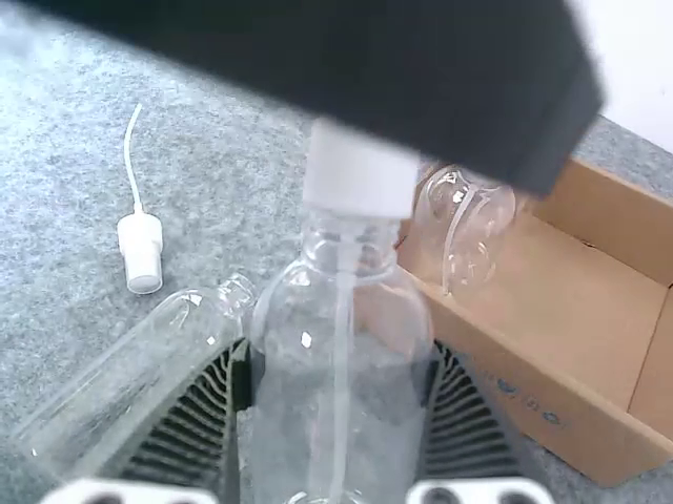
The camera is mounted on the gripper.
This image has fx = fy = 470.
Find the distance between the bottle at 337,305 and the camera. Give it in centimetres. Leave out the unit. 10.7
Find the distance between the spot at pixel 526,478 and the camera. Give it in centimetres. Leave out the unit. 8.0
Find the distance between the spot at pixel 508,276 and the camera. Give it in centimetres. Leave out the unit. 29.2
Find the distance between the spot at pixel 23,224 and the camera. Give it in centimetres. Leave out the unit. 27.5
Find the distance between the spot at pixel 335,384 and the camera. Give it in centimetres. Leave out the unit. 11.4
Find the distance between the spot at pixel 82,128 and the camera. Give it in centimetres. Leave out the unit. 33.1
